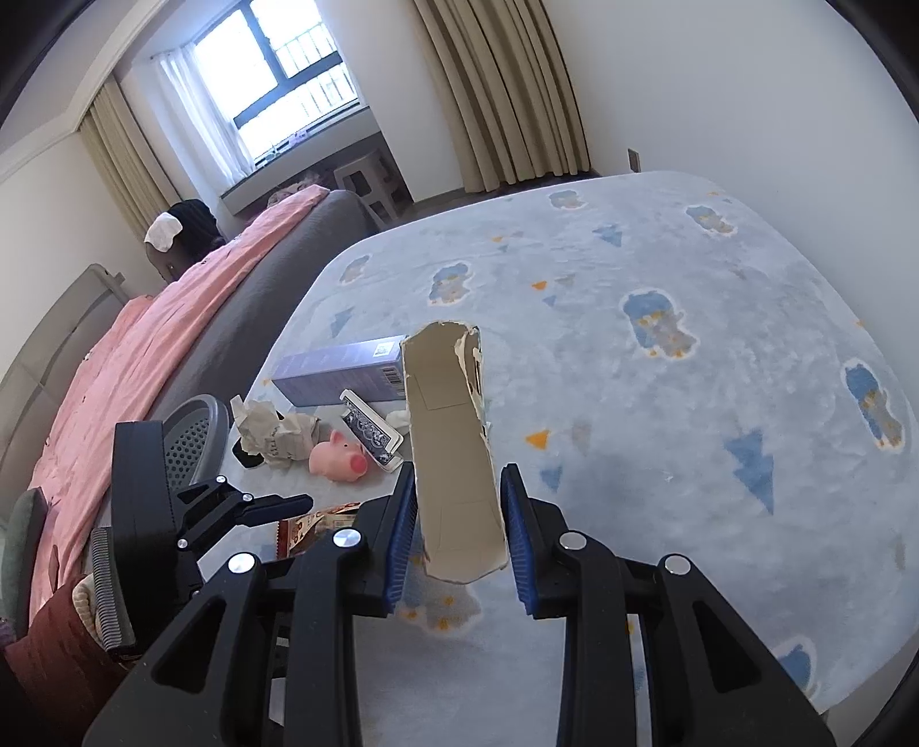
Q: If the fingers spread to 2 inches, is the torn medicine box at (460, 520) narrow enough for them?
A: Yep
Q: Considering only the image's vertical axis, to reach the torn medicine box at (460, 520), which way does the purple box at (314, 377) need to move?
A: down
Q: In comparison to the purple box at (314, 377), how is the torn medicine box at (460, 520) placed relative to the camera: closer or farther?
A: closer
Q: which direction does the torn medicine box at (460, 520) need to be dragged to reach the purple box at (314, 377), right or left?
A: left
